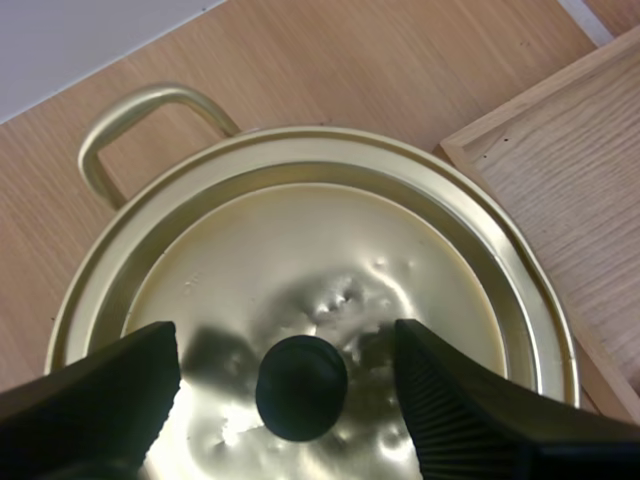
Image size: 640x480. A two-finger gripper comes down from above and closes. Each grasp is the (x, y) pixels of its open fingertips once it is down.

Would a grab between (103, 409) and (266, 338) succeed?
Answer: No

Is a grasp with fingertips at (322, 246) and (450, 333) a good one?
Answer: No

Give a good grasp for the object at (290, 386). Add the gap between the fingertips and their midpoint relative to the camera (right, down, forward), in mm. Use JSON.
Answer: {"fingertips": [[247, 328], [367, 439]], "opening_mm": 49, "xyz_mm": [-7, 44, 118]}

